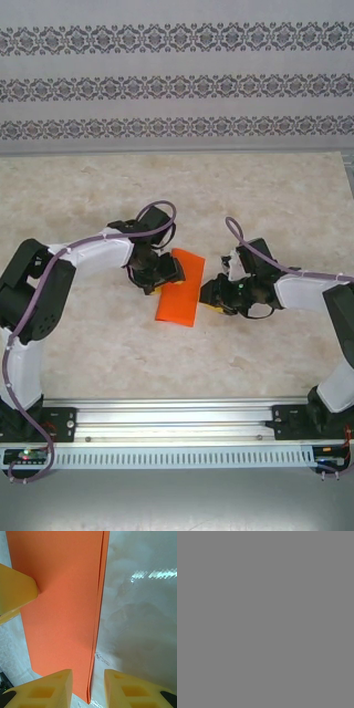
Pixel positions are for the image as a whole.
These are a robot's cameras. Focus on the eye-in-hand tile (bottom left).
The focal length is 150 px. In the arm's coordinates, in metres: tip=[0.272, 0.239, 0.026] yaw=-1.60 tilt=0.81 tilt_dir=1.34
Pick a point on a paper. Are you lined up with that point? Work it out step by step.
Paper: pixel (62, 597)
Spot straight below the gripper: (106, 664)
Offset right in the image ~ -0.043 m
Offset up in the image ~ 0.045 m
Image right, in the arm's axes = (cos(yaw), sin(yaw)) = (cos(-1.60), sin(-1.60)) = (-0.029, -1.000)
Image up, in the arm's axes = (-sin(yaw), cos(yaw)) = (1.000, -0.029)
Move = offset right * image right + offset up * image up = -0.043 * (-0.029, -1.000) + 0.045 * (1.000, -0.029) = (0.046, 0.042) m
New position = tip + move = (0.272, 0.239) + (0.046, 0.042) = (0.318, 0.281) m
Distance to move = sqrt(0.046**2 + 0.042**2) = 0.062 m
Lined up (within 0.02 m)? 0.062 >= 0.02, so no
